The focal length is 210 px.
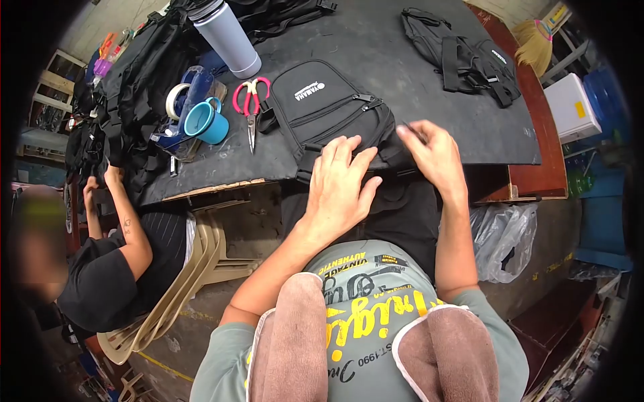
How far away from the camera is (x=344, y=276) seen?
0.325 metres

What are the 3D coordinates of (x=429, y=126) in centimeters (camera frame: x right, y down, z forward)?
(17.5, -14.1, 29.3)

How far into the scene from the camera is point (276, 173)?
39.8cm

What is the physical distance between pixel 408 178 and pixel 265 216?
0.983 metres

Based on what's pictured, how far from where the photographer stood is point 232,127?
40.5cm

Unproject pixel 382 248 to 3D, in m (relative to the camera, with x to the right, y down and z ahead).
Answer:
(0.113, 0.076, 0.393)

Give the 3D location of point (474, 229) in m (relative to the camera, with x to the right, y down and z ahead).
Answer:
(0.616, 0.080, 0.684)

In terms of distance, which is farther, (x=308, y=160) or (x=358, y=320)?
(x=308, y=160)

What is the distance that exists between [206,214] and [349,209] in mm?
719

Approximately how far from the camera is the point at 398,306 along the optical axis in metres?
0.241

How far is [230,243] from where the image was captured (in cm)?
129.1

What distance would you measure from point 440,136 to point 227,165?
0.416m

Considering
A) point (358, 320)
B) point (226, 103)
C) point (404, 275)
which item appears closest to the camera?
point (358, 320)

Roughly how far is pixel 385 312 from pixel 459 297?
0.573 feet

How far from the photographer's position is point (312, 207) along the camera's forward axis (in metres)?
0.308

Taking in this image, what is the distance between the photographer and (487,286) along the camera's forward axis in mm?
1071

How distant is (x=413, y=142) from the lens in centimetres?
29.8

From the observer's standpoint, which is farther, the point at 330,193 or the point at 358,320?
the point at 330,193

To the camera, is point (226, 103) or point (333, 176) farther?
point (226, 103)

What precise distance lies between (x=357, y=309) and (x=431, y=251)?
0.921ft

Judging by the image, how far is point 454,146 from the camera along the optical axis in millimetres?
280

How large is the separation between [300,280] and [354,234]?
237 millimetres

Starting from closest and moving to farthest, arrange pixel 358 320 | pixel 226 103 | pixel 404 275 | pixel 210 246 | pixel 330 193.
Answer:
1. pixel 358 320
2. pixel 330 193
3. pixel 404 275
4. pixel 226 103
5. pixel 210 246
